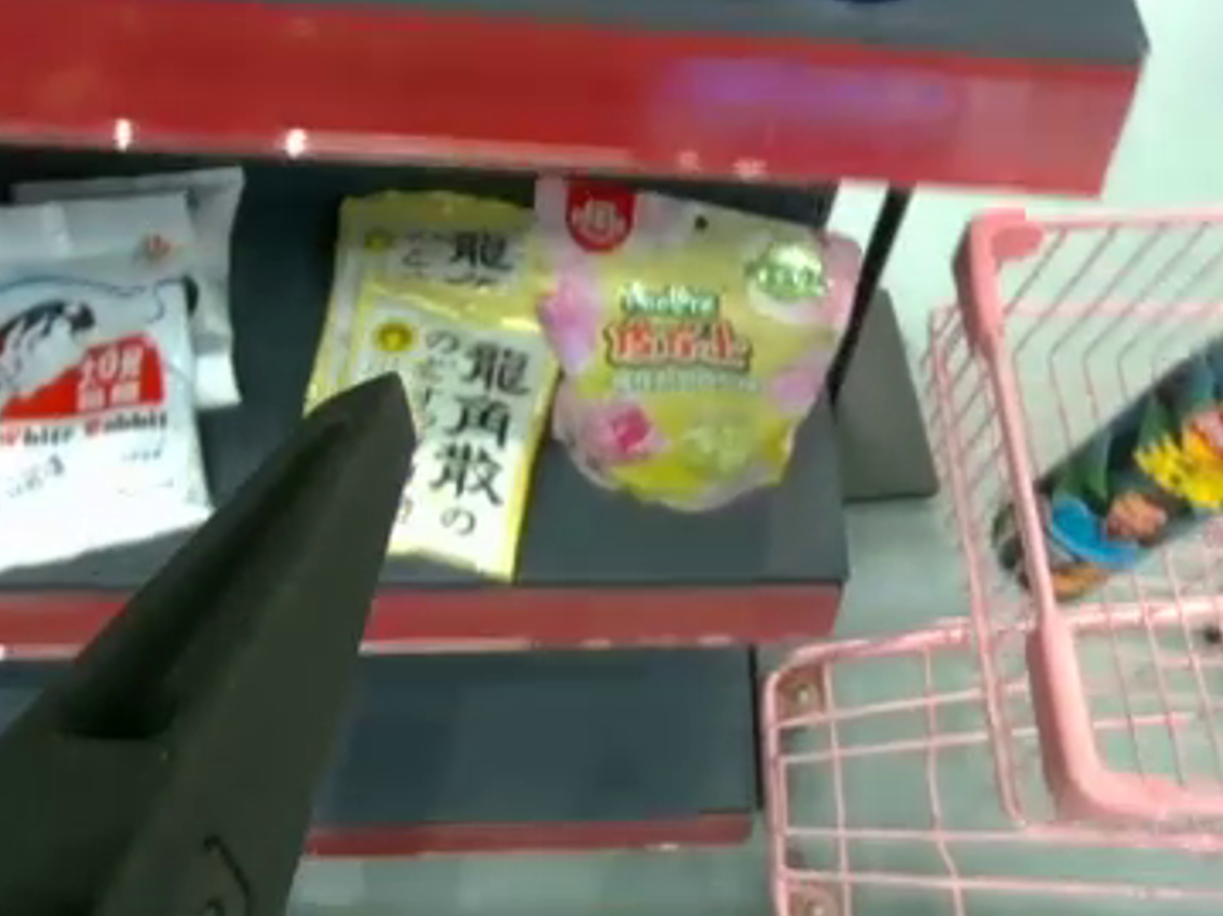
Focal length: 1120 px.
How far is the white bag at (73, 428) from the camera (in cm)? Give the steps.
Actual size ≈ 21.3 cm
Edge pixels: (56, 207), (84, 553)
Size in pixels = sqrt((84 - 56)^2 + (553 - 207)^2) = 347 px
Depth = focal length * actual size / size in pixels = 1120 * 21.3 / 347 = 68.7 cm
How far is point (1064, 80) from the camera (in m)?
0.33
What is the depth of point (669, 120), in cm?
32.5
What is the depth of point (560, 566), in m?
0.68
